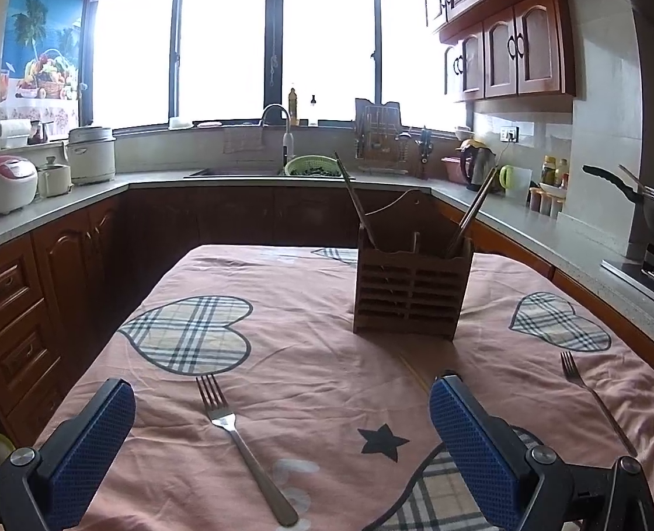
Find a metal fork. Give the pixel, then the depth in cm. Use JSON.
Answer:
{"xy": [245, 446], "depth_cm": 29.8}

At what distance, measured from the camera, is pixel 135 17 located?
1832 mm

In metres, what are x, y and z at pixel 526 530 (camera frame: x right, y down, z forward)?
(0.039, 0.047, 0.046)

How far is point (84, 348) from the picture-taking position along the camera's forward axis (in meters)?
1.25

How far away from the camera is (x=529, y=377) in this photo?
16.51 inches

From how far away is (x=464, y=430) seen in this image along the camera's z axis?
87 mm

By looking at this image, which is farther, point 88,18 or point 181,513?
point 88,18

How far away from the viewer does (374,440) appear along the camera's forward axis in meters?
0.32

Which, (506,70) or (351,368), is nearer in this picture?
(351,368)

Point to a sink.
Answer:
(271, 171)

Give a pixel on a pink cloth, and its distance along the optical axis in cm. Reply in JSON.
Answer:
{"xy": [324, 379], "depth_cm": 40.7}

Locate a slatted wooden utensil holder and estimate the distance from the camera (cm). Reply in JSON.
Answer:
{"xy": [411, 289], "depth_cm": 49.0}

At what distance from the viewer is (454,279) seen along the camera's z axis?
47.9 centimetres

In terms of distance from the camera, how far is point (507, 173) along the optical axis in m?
1.55

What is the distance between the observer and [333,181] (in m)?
1.68

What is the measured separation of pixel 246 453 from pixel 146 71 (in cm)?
252.1

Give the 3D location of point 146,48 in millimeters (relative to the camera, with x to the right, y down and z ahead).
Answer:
(-1163, -1498, 1935)

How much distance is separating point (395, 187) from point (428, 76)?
1.11m

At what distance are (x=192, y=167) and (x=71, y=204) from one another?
1.09 meters

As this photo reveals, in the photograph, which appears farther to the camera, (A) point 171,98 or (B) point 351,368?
(A) point 171,98

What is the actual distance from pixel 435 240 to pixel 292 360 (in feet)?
0.88
